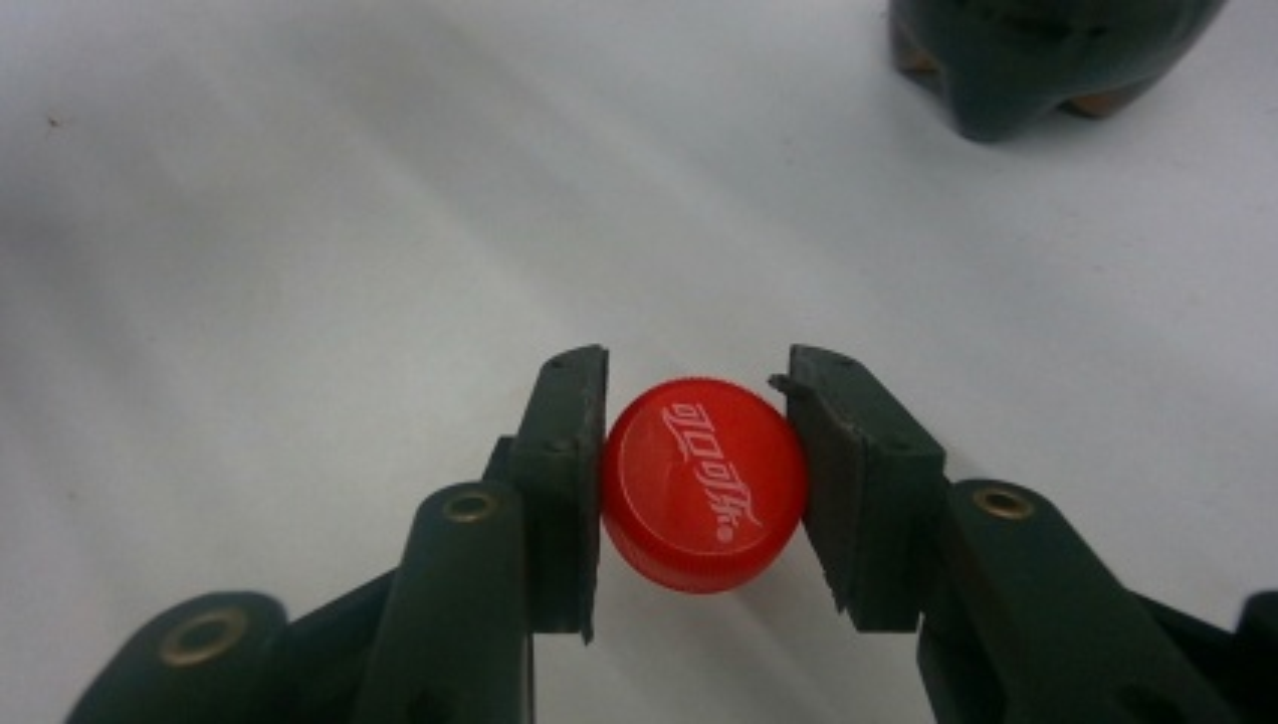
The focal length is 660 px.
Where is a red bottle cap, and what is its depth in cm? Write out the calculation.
Location: (700, 487)
Endpoints: (705, 378), (705, 592)
Apparent size = 592 - 378 = 214 px
True size ~ 2.7 cm
Distance = focal length * true size / apparent size = 660 * 2.7 / 214 = 8.3 cm
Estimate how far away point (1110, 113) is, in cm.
14.2
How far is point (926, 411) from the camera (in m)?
0.128
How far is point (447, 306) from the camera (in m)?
0.155
